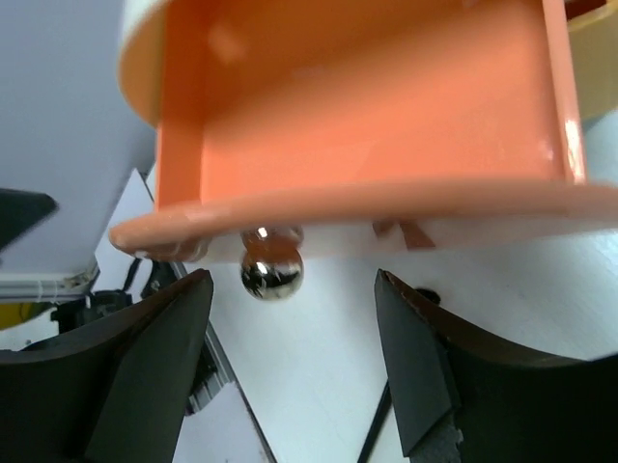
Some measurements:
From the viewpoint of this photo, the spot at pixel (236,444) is 44.2 centimeters away.
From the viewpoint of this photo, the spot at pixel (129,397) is 8.0 centimeters away.
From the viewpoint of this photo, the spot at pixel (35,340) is 42.4 centimeters away.
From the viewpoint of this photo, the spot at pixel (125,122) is 60.9 centimeters away.
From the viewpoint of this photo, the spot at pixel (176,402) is 10.8 centimeters away.
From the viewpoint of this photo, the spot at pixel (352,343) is 35.6 centimeters away.
